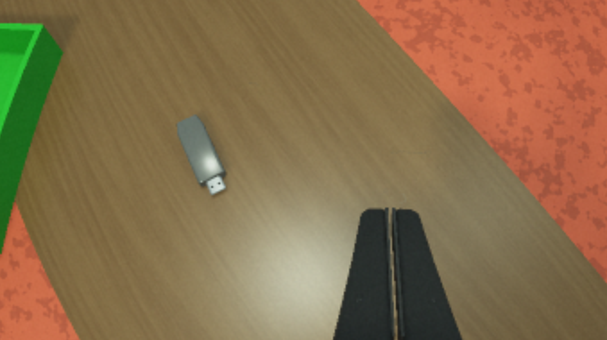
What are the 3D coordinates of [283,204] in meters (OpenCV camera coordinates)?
(-0.010, 0.017, 0.236)

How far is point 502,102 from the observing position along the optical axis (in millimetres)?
252

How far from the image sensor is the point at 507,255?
223 mm

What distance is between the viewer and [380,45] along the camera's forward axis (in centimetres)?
26.5

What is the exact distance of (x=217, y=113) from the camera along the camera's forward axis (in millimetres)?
254

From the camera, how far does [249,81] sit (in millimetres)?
260

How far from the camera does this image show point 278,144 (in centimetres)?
24.7

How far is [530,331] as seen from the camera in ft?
0.689

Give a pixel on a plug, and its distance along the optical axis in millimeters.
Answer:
(201,154), 239 millimeters

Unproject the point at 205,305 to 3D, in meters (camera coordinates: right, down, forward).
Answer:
(-0.046, 0.063, 0.222)

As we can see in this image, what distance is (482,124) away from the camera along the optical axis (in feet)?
0.813
